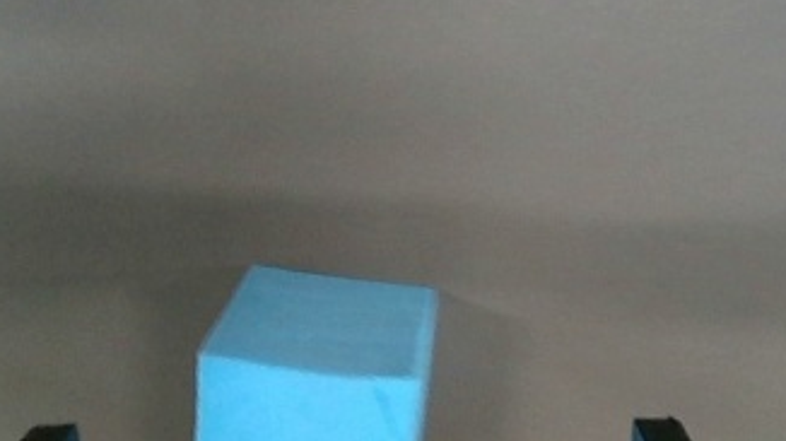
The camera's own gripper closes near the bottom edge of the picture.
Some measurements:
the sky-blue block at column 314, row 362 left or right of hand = left
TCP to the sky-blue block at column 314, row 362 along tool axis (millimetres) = 77
